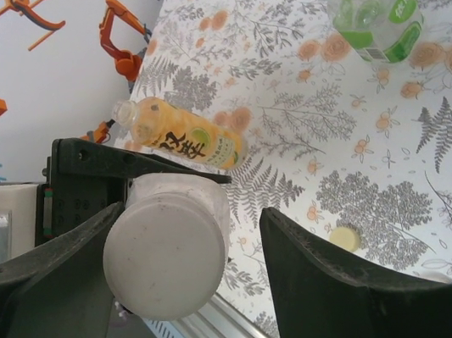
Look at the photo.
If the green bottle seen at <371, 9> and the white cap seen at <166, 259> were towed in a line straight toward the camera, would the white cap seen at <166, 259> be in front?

yes

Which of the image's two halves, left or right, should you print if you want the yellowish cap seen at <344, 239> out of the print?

left

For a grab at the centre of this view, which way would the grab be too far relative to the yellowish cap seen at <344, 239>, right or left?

left

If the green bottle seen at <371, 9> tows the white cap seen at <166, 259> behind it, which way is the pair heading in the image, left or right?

right

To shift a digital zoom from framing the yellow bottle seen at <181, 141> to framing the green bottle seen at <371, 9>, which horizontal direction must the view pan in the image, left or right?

right

